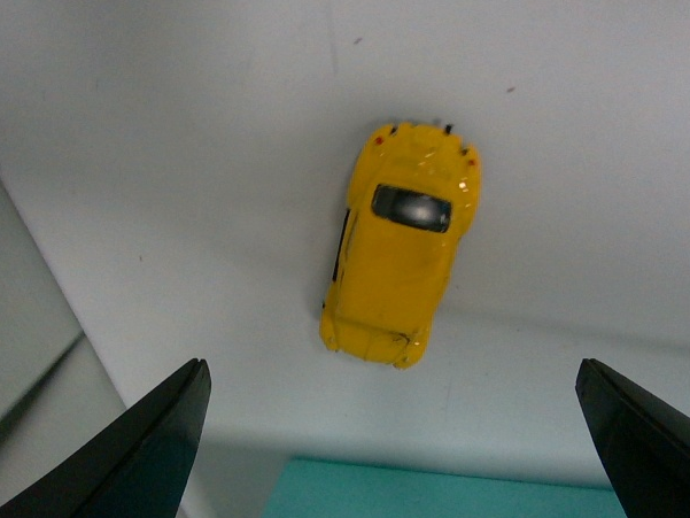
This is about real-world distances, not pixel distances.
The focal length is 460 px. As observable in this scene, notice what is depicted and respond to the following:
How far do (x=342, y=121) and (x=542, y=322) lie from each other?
124 millimetres

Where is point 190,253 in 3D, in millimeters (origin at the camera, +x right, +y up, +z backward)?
(-73, 3, -215)

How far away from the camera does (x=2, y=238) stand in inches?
8.30

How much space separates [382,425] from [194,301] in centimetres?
12.4

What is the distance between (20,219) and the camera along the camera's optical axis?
0.727 feet

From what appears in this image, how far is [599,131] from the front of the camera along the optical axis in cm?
16.0

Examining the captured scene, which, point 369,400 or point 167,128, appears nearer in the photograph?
point 167,128

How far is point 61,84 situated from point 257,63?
0.084 m

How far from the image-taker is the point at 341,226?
7.66 inches

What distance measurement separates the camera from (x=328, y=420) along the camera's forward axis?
0.262 meters

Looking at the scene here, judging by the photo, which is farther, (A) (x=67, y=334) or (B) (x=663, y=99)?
(A) (x=67, y=334)

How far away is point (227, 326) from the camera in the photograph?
0.235 m

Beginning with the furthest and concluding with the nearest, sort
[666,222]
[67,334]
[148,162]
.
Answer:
[67,334]
[148,162]
[666,222]

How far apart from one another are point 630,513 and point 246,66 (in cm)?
17.0

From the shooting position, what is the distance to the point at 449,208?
0.498 feet

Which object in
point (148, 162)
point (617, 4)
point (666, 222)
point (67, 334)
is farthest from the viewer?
point (67, 334)

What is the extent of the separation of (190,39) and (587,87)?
14.0 cm

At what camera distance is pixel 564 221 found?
7.04 inches

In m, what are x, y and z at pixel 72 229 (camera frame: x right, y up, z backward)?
(-0.132, 0.014, -0.220)

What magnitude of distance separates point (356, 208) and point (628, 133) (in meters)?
0.098

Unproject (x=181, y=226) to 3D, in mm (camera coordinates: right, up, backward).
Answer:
(-74, 15, -208)

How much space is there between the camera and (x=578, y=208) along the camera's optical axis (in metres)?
0.175

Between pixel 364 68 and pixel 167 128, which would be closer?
pixel 364 68
